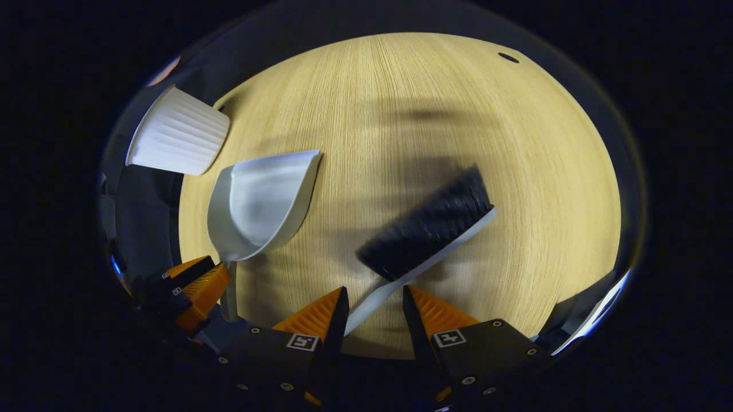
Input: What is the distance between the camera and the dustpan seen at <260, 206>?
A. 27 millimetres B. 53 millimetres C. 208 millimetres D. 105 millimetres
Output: C.
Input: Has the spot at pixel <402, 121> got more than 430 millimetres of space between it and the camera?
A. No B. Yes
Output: A.
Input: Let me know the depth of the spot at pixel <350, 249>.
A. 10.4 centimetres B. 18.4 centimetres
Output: B.
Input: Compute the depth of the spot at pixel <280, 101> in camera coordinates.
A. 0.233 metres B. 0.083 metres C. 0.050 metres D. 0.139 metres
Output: A.
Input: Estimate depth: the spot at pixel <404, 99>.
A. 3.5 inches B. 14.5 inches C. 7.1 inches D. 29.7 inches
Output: C.
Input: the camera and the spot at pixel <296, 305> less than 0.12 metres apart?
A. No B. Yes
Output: A.
